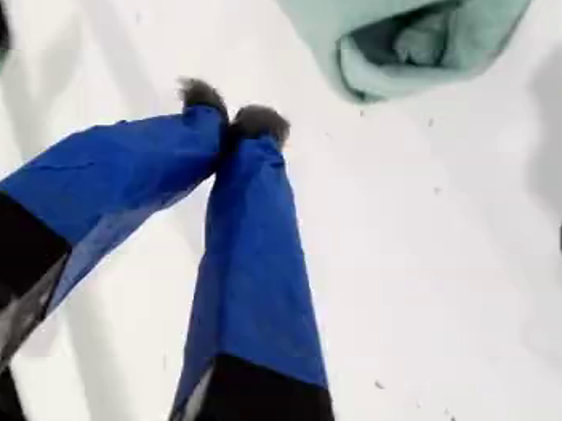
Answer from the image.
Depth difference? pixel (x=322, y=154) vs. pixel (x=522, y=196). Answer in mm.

82mm farther.

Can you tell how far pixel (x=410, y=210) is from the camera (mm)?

Around 337mm.

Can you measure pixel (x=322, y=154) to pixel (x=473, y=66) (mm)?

Around 92mm, point to point.

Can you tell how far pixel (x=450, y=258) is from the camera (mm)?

The camera is 320mm from pixel (x=450, y=258).

